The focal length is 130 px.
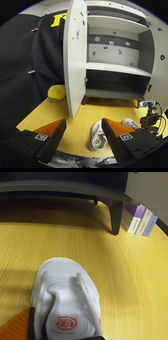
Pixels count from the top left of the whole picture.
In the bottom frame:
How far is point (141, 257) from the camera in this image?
1.026 feet

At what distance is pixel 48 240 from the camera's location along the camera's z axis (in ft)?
0.88

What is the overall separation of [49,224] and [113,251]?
18.3cm

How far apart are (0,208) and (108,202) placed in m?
0.36

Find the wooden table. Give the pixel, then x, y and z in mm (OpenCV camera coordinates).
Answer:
(135,274), at (122, 45, 260)

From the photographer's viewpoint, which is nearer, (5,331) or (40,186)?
(5,331)

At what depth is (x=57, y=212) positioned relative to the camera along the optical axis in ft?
1.24

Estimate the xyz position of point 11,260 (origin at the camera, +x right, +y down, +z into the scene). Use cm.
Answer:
(-13.3, 1.0, 20.1)

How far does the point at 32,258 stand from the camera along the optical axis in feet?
0.72

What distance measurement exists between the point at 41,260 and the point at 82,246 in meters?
0.10

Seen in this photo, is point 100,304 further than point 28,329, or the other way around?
point 100,304

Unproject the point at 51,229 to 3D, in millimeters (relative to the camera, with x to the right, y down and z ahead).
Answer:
(-79, -76, 299)

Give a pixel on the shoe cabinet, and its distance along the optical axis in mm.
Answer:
(35, 185), 194 mm

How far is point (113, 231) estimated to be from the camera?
348 millimetres

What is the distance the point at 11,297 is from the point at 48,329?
0.340 feet

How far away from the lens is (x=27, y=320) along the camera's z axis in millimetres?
95

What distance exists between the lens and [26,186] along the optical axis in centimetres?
19.0

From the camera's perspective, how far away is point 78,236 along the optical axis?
30.5 centimetres

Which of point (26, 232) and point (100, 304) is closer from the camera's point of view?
point (100, 304)
